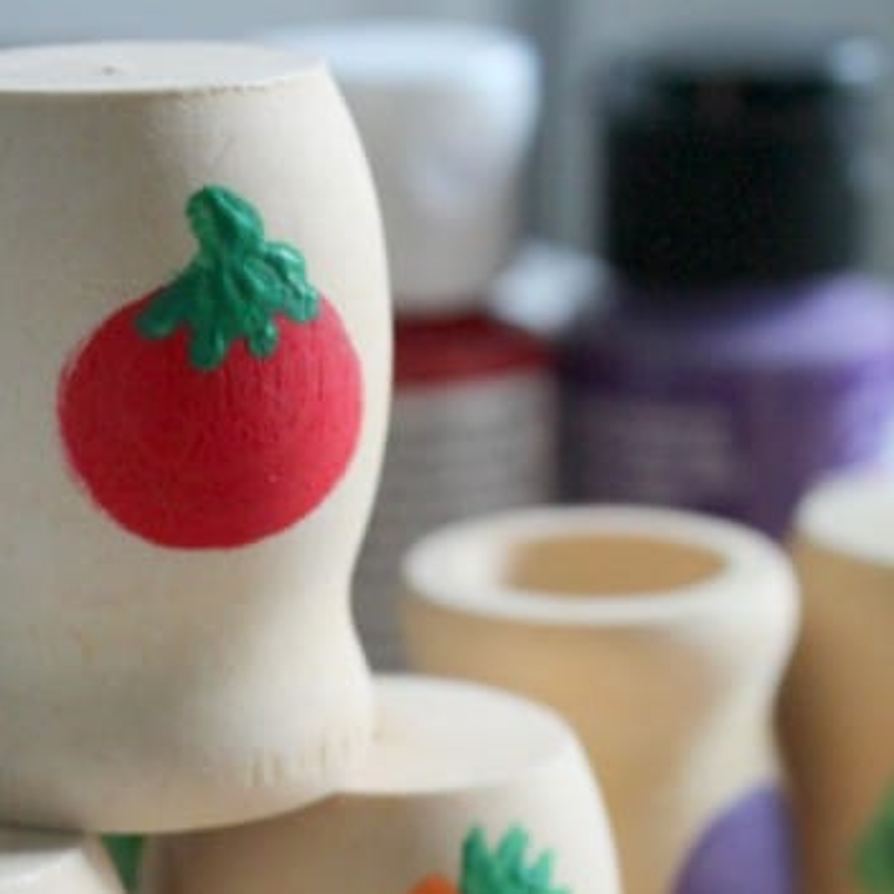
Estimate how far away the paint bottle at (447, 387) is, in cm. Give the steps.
Edge pixels: (322, 30), (399, 667)
True span ≈ 6.2 cm
Span in the image = √((399 − 322)² + (667 − 30)²) = 642 px
Focal length ≈ 4510 px
Distance from the camera = focal length × true span ÷ span in the image = 4510 × 6.2 ÷ 642 = 43.6 cm
